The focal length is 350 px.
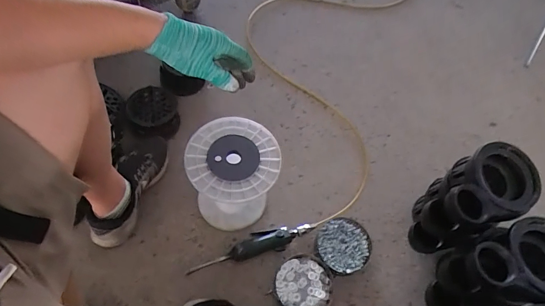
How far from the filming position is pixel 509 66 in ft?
4.073

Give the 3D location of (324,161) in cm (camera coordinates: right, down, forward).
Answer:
(14.4, 2.2, 94.9)

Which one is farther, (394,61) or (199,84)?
(394,61)

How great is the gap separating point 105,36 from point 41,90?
9.8 cm

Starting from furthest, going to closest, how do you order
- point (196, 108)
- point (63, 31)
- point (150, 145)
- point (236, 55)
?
point (196, 108), point (150, 145), point (236, 55), point (63, 31)

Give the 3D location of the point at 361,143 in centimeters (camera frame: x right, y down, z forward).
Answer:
(25.8, -2.7, 100.1)

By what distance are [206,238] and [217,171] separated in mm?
227

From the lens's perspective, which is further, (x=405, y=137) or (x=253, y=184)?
(x=405, y=137)

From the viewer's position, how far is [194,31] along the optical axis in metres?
0.436

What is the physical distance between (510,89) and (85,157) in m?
1.245

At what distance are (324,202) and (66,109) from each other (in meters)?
0.638

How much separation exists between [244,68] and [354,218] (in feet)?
1.694

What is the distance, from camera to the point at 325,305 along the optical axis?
0.782 metres

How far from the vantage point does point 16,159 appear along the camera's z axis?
40.8 centimetres

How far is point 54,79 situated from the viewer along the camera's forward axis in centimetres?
40.8

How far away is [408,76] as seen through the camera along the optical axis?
1.137 m

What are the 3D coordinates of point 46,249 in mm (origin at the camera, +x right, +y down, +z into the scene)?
(-298, 128, 456)

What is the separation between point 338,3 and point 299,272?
0.869 m

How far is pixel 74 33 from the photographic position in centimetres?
39.7

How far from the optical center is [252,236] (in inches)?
32.55

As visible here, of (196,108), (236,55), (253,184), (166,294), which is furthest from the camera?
(196,108)

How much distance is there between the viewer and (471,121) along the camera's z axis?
106.3 centimetres

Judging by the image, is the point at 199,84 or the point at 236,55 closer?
the point at 236,55
